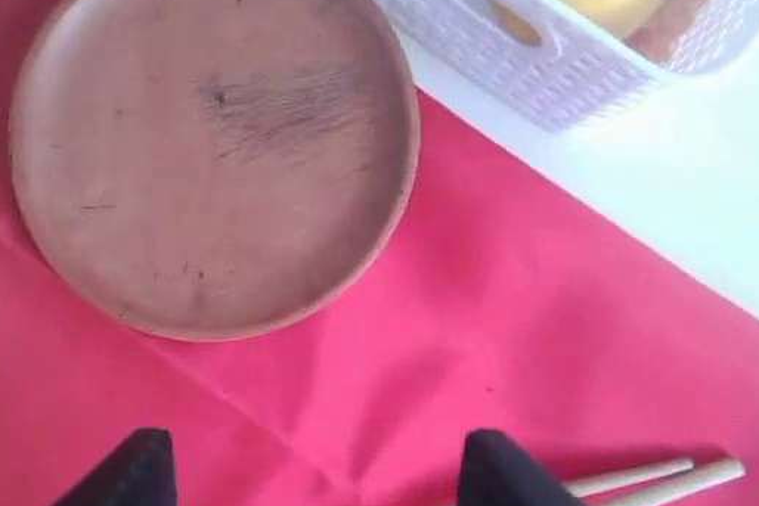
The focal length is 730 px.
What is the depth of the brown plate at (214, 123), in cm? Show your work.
True size ~ 14.9 cm
Edges: (12, 146), (417, 146)
Size in pixels = 417 - 12 = 405 px
Depth = focal length * true size / size in pixels = 730 * 14.9 / 405 = 26.9 cm
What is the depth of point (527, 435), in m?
0.266
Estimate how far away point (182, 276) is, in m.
0.272
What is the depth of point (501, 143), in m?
0.282
